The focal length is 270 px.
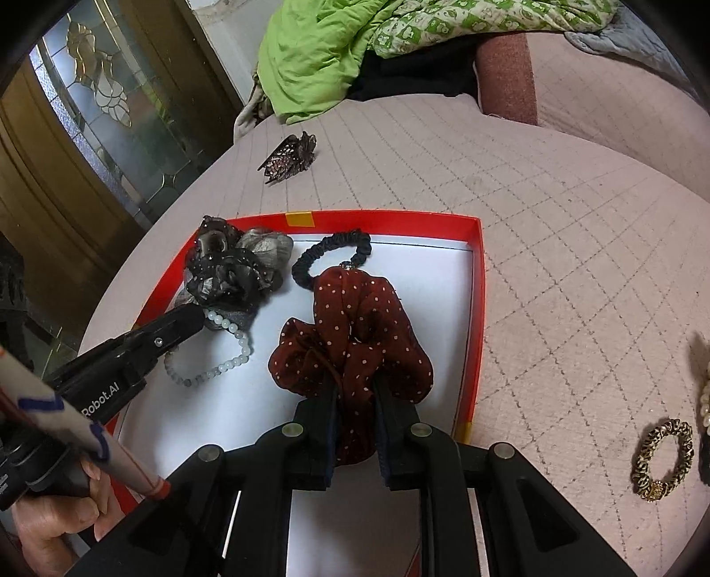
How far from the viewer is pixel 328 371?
0.107 m

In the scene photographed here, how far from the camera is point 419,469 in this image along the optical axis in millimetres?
64

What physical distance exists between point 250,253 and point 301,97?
42.8 centimetres

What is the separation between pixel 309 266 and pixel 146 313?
168mm

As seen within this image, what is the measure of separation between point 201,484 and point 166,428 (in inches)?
6.02

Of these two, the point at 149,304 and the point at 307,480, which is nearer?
the point at 307,480

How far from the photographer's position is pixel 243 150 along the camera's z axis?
45.6cm

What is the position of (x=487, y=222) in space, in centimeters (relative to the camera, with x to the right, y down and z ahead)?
(10.9, -6.8, 19.2)

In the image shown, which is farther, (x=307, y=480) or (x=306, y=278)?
(x=306, y=278)

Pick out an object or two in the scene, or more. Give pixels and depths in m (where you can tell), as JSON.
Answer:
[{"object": "grey-black gauze scrunchie", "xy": [235, 266], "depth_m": 0.162}, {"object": "pale bead bracelet", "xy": [222, 355]}, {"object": "red-rimmed tray", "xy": [478, 311], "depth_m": 0.128}, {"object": "gold-brown bracelet", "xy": [664, 460]}, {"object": "thin black hair tie", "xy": [337, 249]}, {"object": "dark red polka-dot scrunchie", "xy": [351, 337], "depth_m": 0.116}]

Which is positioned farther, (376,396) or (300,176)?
(300,176)

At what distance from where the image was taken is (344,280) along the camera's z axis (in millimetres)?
128

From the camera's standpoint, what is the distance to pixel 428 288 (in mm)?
168

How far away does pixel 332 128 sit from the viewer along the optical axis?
37.6 centimetres

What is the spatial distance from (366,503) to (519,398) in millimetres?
96

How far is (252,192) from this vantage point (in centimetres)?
33.2

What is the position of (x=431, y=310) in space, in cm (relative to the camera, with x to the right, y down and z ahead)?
(4.9, 0.2, 15.9)

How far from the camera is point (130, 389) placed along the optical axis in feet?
0.256
